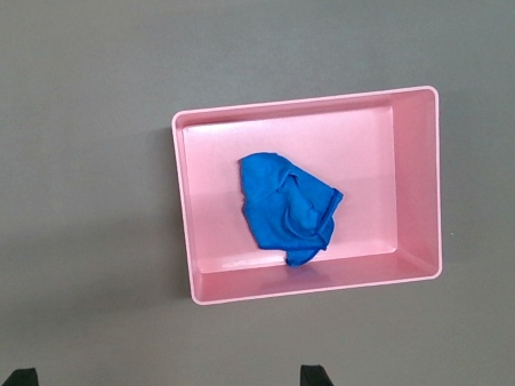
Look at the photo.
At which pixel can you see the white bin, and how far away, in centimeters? I'd need a view that shows the white bin, and this one doesn't.
Is a pink bin in the frame? Answer yes or no. yes
